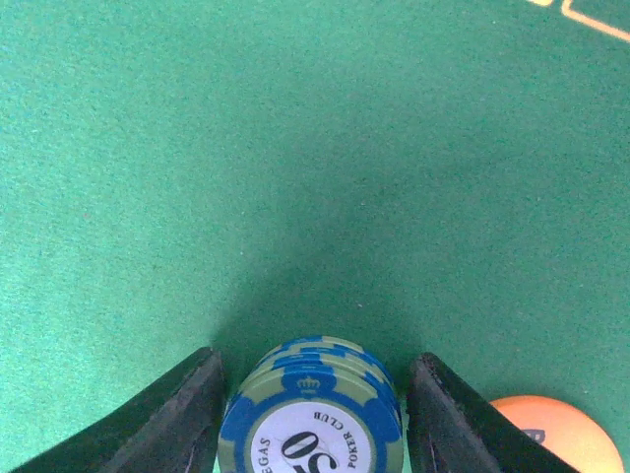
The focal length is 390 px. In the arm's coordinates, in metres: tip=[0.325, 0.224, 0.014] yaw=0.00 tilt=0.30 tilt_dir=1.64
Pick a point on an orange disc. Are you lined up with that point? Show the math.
Orange disc: at (561, 428)
Going straight down, the gripper lands at: (319, 372)
Error right in the image ≈ 0.059 m
Error up in the image ≈ -0.013 m
Image right, in the arm's axes = (cos(yaw), sin(yaw)) = (cos(0.00), sin(0.00)) = (1.000, 0.000)
Image up, in the arm's axes = (-sin(yaw), cos(yaw)) = (0.000, 1.000)
Move = error right · image right + error up · image up = 0.059 · (1.000, 0.000) + (-0.013) · (0.000, 1.000) = (0.059, -0.013) m
Target = tip + move = (0.325, 0.224) + (0.059, -0.013) = (0.384, 0.211) m
Distance to move = √(0.059² + (-0.013)²) = 0.060 m
Lined up (within 0.02 m)? 0.060 ≥ 0.02, so no
